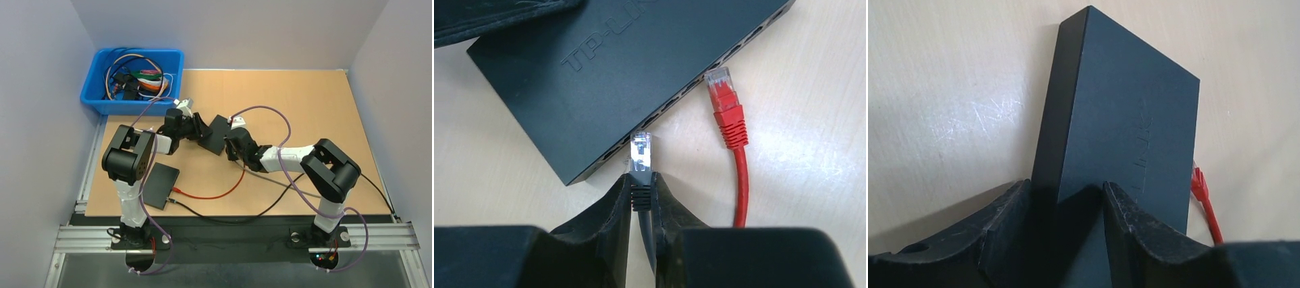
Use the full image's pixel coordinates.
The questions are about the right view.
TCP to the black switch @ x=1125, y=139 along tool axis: 2.3 centimeters
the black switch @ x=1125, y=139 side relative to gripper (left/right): Right
